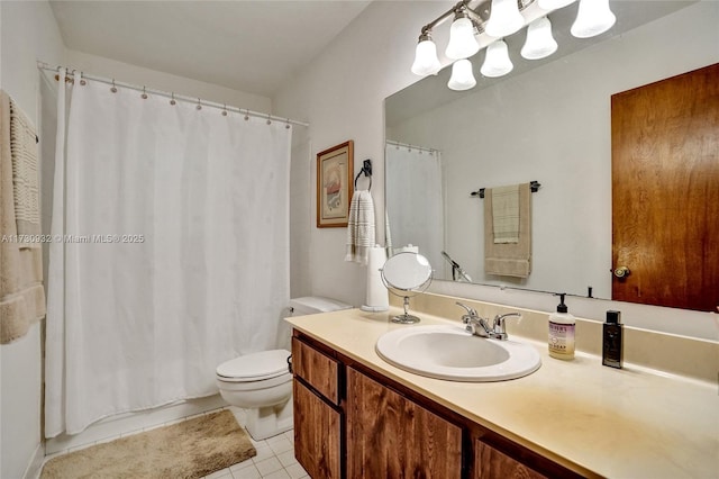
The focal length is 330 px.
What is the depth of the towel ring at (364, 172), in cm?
183.7
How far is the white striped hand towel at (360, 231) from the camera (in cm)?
174.7
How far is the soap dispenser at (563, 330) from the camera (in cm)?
93.8
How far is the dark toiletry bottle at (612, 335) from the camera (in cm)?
88.5
